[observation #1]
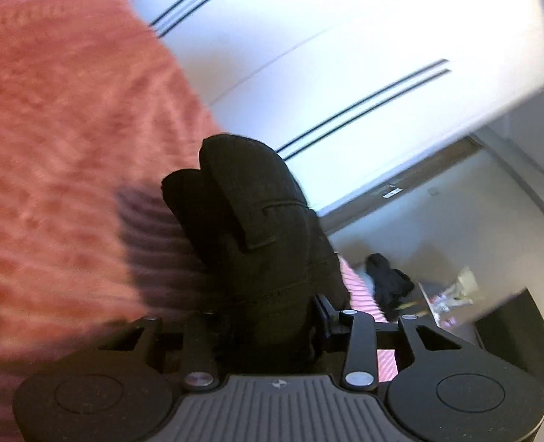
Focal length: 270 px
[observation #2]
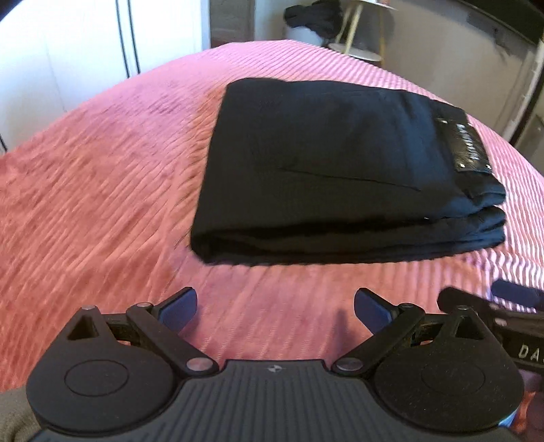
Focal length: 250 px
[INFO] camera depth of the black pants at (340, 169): 0.21 meters
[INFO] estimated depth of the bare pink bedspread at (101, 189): 0.24 meters
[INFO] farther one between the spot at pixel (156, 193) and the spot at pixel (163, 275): the spot at pixel (156, 193)
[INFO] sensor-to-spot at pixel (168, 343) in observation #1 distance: 0.09 meters
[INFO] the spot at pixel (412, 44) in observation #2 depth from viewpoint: 1.29 meters
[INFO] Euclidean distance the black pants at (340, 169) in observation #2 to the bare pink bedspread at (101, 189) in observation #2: 0.25 meters
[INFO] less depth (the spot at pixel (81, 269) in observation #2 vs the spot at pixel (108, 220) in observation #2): the spot at pixel (81, 269) in observation #2
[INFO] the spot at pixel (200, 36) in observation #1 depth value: 1.08 meters
